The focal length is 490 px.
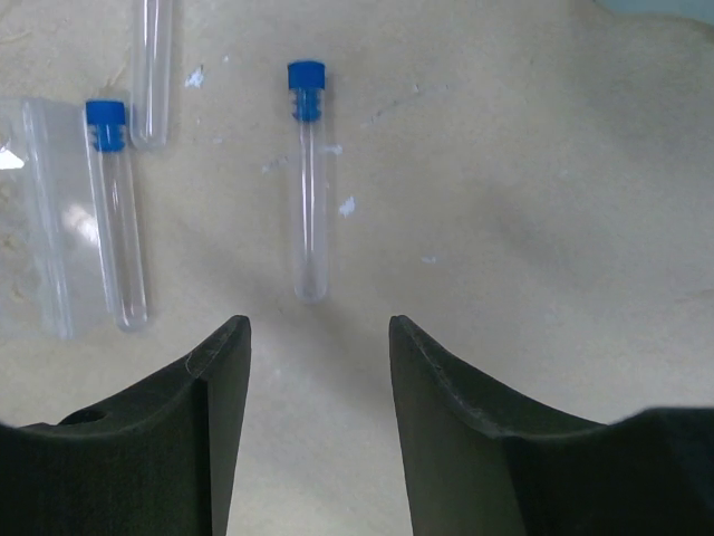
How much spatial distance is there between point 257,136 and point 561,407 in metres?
0.16

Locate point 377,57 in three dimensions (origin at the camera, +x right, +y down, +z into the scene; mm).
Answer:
(7, -74, 173)

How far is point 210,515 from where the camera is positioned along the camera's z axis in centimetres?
9.1

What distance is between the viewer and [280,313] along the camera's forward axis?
0.19m

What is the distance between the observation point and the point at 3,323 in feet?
0.60

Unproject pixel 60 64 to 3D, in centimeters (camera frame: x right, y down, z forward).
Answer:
(-10.5, -7.2, 16.5)

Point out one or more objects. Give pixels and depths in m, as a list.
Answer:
- blue-capped tube (308, 191): 0.180 m

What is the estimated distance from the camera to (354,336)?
193 mm

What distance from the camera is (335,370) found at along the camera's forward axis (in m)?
0.20

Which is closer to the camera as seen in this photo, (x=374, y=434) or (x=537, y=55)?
(x=537, y=55)

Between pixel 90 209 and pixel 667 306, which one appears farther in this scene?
pixel 667 306

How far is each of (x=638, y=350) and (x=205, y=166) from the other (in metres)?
0.19

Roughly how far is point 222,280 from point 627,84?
16.6cm

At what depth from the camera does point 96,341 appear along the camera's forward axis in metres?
0.19

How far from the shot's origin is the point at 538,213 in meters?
0.19

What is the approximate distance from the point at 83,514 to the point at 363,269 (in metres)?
0.14

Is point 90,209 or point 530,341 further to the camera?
point 530,341

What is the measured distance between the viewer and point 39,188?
172 mm
